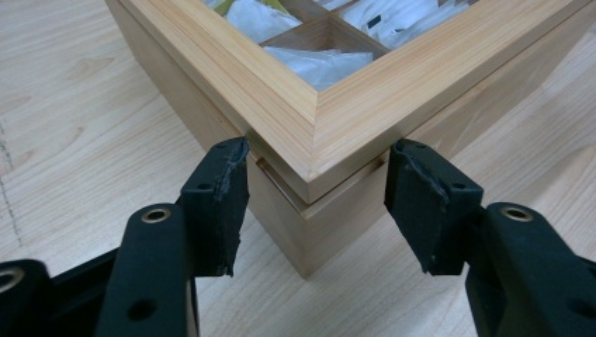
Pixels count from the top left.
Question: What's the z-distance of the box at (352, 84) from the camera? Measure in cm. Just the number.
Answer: 9.5

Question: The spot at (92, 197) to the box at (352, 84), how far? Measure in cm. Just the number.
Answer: 17.2

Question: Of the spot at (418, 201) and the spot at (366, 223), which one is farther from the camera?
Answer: spot at (366, 223)

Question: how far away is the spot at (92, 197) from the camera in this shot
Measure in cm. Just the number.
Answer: 18.3

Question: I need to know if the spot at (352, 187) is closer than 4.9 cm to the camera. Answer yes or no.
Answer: No

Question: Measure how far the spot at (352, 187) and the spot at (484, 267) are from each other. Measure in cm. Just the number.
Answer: 4.1

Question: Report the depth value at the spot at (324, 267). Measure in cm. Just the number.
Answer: 15.8

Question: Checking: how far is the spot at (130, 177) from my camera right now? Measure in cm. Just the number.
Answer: 19.0

